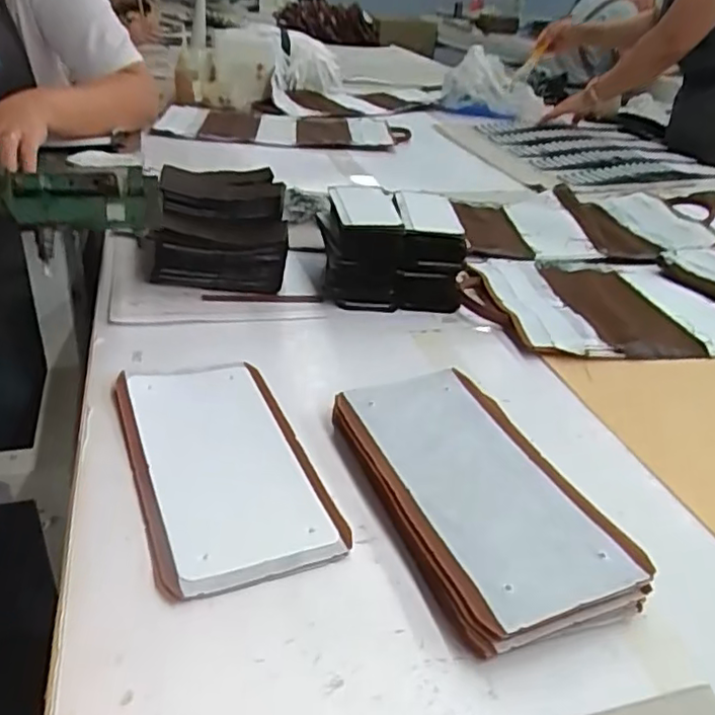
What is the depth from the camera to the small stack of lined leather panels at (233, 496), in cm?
50.6
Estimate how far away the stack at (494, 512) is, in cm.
49.1
